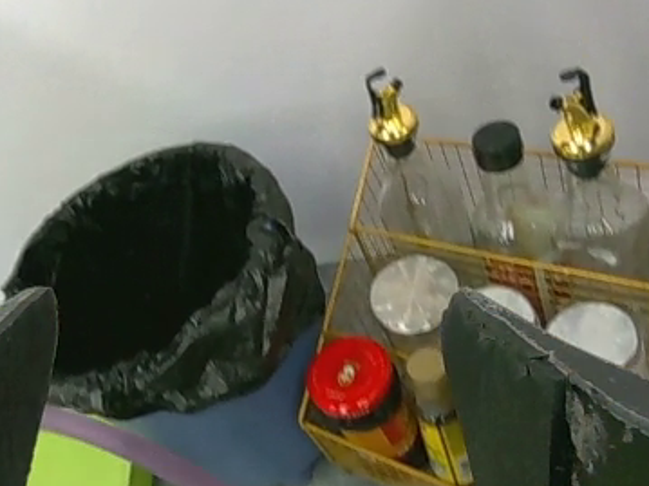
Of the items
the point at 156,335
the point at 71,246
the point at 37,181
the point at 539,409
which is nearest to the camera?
the point at 539,409

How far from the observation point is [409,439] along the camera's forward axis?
0.57m

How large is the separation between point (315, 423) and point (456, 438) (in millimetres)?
122

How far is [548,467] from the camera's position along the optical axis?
0.10 metres

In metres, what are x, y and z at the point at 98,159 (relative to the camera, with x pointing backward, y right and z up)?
(-0.802, -0.263, 0.097)

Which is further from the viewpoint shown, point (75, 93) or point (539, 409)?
point (75, 93)

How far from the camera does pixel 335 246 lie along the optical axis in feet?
2.88

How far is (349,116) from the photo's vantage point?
727 mm

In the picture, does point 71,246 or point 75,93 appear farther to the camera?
point 75,93

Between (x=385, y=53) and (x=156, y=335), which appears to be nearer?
(x=385, y=53)

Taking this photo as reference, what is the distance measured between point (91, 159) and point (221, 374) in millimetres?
424

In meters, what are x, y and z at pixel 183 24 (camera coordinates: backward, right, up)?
(-0.655, -0.134, 0.208)

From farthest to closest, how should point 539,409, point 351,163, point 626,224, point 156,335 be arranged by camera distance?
point 351,163 → point 156,335 → point 626,224 → point 539,409

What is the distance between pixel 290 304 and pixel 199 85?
0.30 metres

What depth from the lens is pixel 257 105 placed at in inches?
28.48

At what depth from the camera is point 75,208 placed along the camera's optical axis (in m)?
0.63

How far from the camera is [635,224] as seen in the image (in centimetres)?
47.0

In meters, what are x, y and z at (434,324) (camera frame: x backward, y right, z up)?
(-0.520, 0.078, -0.058)

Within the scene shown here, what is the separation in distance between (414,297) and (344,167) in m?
0.28

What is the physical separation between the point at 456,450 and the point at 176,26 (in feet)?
1.47

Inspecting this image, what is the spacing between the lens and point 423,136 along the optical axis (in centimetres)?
73.6

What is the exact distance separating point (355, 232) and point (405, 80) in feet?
0.59

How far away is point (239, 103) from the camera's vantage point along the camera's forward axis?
725 millimetres
